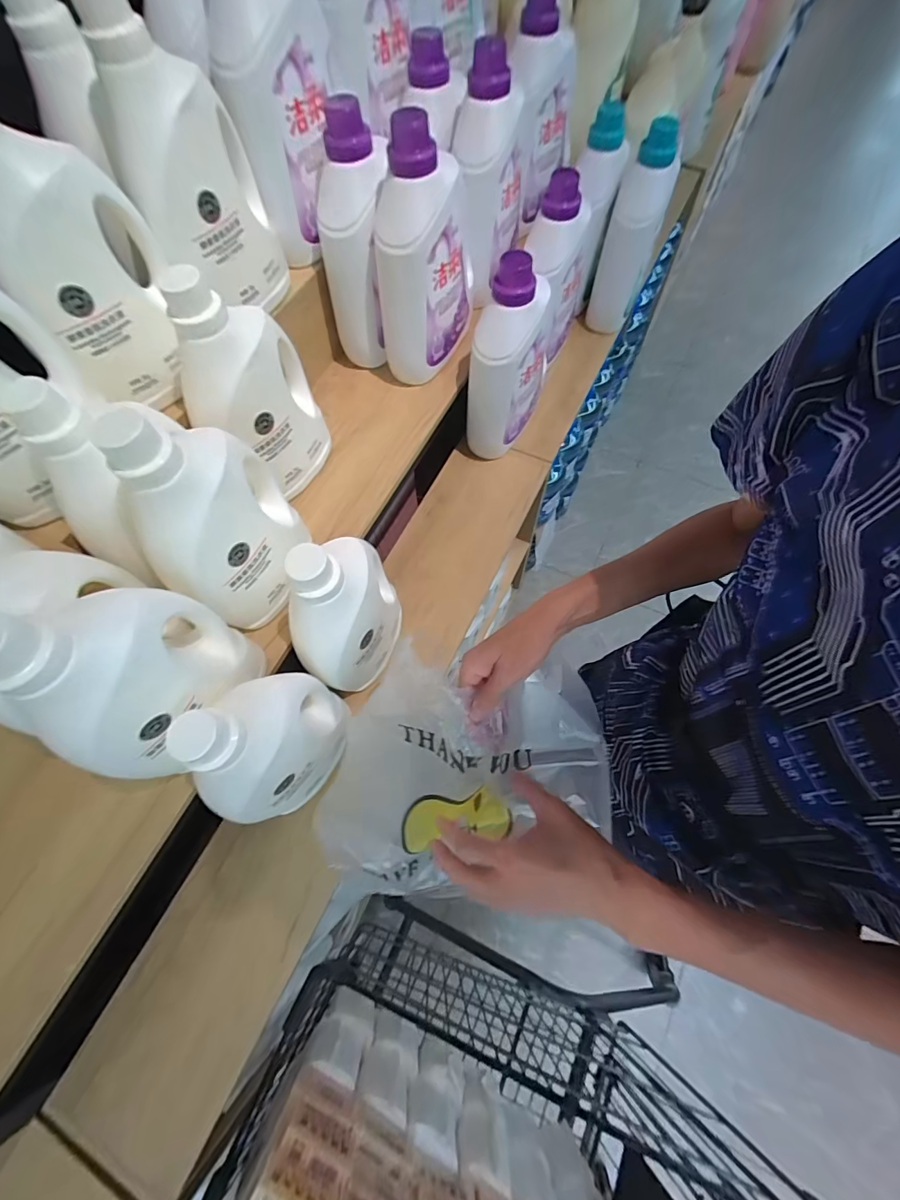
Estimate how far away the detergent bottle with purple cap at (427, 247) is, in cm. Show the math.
Edges: (405, 107), (431, 380)
True size ~ 44.0 cm
Size in pixels = sqrt((431 - 405)**2 + (380 - 107)**2) = 274 px
Focal length ~ 440 px
Distance from the camera = focal length * true size / size in pixels = 440 * 44.0 / 274 = 70.7 cm
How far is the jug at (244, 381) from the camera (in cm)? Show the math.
Edges: (195, 267), (289, 499)
True size ~ 34.1 cm
Size in pixels = sqrt((289 - 195)**2 + (499 - 267)**2) = 250 px
Distance from the camera = focal length * true size / size in pixels = 440 * 34.1 / 250 = 60.0 cm
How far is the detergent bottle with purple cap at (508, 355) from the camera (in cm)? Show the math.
Edges: (518, 249), (498, 458)
True size ~ 37.7 cm
Size in pixels = sqrt((518 - 498)**2 + (458 - 249)**2) = 210 px
Distance from the camera = focal length * true size / size in pixels = 440 * 37.7 / 210 = 79.0 cm
